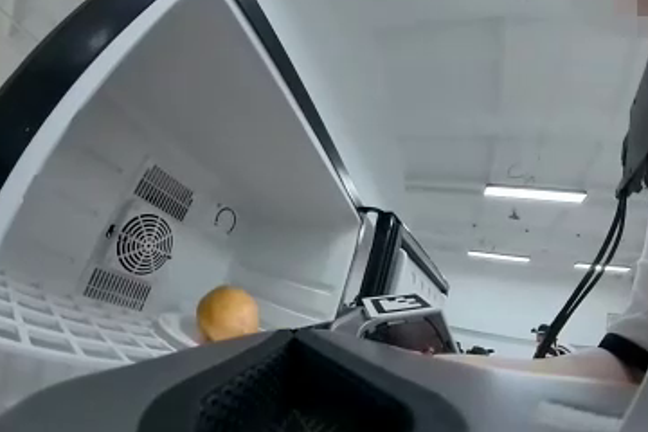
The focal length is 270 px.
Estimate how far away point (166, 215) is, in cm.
34.9
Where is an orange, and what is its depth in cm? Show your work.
Position in the image: (227, 315)
Endpoints: (197, 315), (258, 308)
Apparent size = √((258 - 197)² + (315 - 308)²) = 61 px
Physical size ≈ 7.6 cm
Depth = focal length · physical size / apparent size = 270 · 7.6 / 61 = 33.6 cm
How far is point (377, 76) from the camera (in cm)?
280.9
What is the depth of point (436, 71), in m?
2.620
